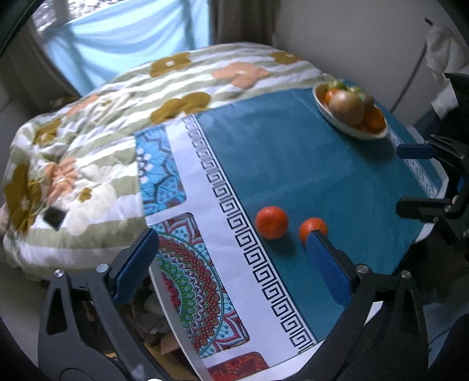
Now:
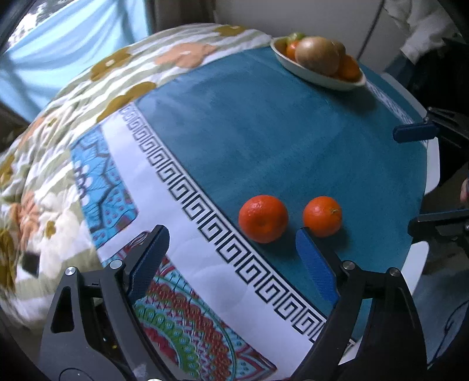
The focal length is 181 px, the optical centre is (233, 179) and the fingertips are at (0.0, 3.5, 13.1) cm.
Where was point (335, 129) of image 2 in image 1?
[346, 172]
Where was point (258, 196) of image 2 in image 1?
[272, 206]
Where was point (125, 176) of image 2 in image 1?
[181, 171]
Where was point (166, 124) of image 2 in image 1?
[219, 140]
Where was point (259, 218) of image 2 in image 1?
[269, 220]
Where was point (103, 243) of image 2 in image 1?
[152, 213]
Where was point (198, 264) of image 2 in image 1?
[220, 242]
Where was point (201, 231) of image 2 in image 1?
[228, 221]
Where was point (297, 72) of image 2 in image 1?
[329, 118]
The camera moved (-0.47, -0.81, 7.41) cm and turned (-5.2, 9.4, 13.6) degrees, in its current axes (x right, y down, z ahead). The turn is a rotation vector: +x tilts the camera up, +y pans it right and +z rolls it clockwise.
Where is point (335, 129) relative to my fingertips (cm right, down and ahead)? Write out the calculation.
Match in image 1: (346, 172)
Lens distortion: too large to triangulate
Estimated depth ~ 21.1 cm
Right of the camera ~ 13.8 cm
Down from the camera ~ -6.7 cm
Offset = (right, down, depth) - fingertips = (13.8, -6.7, 21.1) - (0.0, 3.5, 13.1) = (13.8, -10.2, 8.0) cm
Would closing now pinch that exact spot? no
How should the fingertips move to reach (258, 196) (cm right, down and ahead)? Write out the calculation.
Match in image 1: (272, 206)
Lens distortion: small
With the camera's turn undone = (272, 206) rotated by (5.2, -9.4, -13.6) degrees = (245, 183)
Disparity in x = 245 - 258 = -13 px
Pixels from centre = 245 - 233 = 12 px
Depth = (focal length * move right - pixels from centre * move ahead) / disparity = (181 * (-0.47) - 12 * 7.41) / (-13) = (-85.07 - 88.92) / (-13) = -173.99 / (-13) = 13.4 cm
Right of the camera = (x - centre x) * depth / focal length = (258 - 233) * 13.4 / 181 = 1.9 cm
Down from the camera = (y - centre y) * depth / focal length = (196 - 179) * 13.4 / 181 = 1.3 cm
Offset = (right, down, depth) - fingertips = (1.9, 1.3, 13.4) - (0.0, 3.5, 13.1) = (1.9, -2.2, 0.3) cm
Would closing now pinch that exact spot? no
